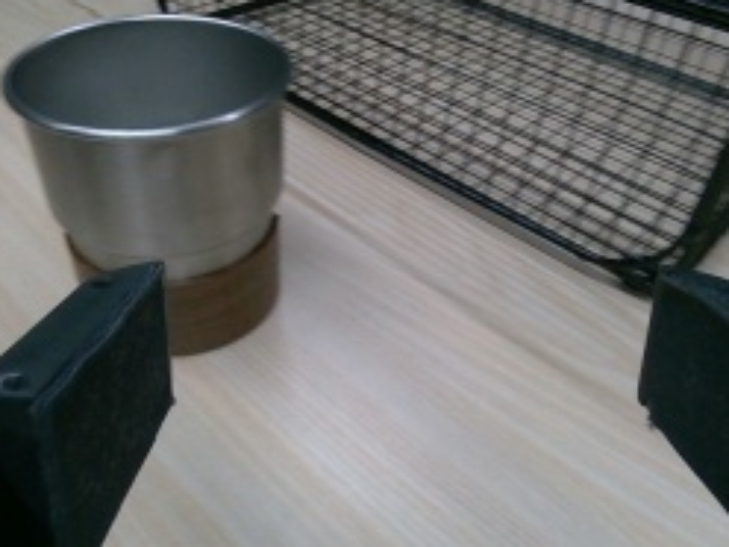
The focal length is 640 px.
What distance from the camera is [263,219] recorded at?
0.624 ft

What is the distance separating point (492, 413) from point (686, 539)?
2.34 inches

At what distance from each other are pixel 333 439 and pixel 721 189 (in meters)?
0.143

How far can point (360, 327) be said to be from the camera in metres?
0.222

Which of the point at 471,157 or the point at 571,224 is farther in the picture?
the point at 471,157

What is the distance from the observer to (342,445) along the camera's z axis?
18.7cm

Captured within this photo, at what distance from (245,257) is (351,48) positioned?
240mm

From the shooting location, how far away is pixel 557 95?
1.187 feet

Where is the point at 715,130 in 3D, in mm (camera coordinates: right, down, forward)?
(190, -77, 348)

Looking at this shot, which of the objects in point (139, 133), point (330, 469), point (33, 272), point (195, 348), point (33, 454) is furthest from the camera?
point (33, 272)

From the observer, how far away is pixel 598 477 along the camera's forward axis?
0.186 meters

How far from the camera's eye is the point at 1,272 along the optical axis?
226 millimetres

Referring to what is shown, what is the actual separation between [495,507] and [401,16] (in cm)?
35.7

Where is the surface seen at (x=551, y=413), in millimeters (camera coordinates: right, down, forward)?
(58, 43, 201)

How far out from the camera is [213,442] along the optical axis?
0.602 feet

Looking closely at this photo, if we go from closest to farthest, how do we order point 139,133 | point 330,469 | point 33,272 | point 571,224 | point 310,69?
1. point 139,133
2. point 330,469
3. point 33,272
4. point 571,224
5. point 310,69

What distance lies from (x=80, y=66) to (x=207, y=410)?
115 millimetres

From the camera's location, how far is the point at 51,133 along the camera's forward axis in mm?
148

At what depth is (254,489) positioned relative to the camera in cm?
17.4

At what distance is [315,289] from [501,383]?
7.3 cm

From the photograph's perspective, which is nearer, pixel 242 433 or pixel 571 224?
pixel 242 433

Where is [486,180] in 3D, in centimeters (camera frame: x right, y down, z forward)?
(5.5, -4.2, 28.9)

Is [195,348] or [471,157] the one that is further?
[471,157]
